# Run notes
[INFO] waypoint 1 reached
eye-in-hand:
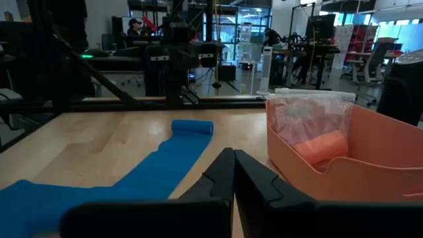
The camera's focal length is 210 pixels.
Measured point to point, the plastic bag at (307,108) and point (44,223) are eighteen inches apart.
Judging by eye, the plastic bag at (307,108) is seventeen inches from the camera.
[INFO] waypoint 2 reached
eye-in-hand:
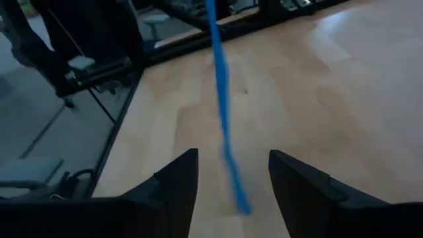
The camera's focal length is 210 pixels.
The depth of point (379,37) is fourteen inches.
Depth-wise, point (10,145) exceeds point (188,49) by sixty-seven inches.
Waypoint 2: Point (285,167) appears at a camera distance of three inches.
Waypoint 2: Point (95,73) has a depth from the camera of twenty-five inches.
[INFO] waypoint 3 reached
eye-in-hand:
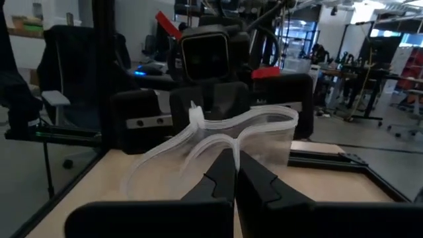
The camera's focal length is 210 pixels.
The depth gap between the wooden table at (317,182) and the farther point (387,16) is one hundred sixty inches.
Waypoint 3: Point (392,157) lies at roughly one hundred six inches from the camera.
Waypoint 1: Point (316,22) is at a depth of one hundred fifty-nine inches.
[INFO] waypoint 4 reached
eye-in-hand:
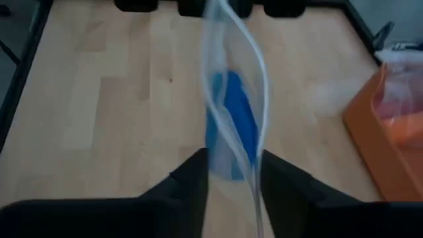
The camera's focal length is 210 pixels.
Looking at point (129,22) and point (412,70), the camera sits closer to point (412,70).
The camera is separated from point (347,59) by nineteen inches.
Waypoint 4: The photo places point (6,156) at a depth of twelve inches.
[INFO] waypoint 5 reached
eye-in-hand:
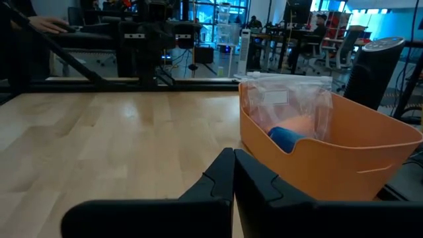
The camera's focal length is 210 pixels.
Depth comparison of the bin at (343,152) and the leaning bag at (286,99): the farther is the leaning bag.
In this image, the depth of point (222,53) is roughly one hundred seventy-four inches.
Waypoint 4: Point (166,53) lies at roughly seventeen inches from the camera.
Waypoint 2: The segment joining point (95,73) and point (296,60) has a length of twenty-two inches.
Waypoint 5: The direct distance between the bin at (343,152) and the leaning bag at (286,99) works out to nine inches.
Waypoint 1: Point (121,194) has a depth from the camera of thirteen inches.
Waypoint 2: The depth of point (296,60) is fifteen inches.
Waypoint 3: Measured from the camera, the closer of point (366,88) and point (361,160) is point (361,160).
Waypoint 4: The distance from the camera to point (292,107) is sixteen inches.
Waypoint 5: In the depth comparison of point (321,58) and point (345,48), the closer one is point (345,48).
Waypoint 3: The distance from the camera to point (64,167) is sixty-six inches.
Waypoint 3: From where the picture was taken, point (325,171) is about twenty-four inches away.
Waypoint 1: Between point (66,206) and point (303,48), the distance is one hundred eighty-eight inches.
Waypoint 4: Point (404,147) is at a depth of fifteen inches.
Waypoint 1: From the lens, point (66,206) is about twelve inches away.
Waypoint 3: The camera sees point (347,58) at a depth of one hundred seventy-one inches.
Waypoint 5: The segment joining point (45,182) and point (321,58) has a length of two hundred inches.
